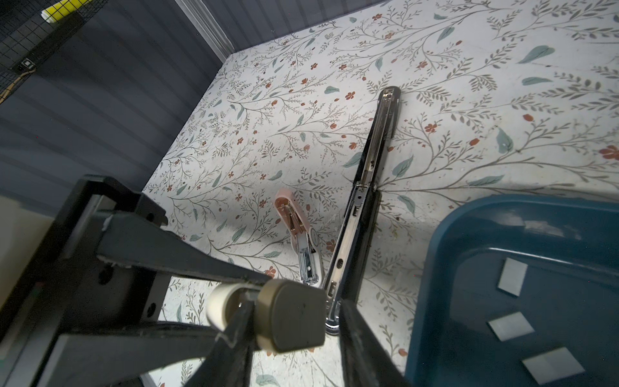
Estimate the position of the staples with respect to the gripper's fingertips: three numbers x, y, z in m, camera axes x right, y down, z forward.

0.169, 0.014, 0.075

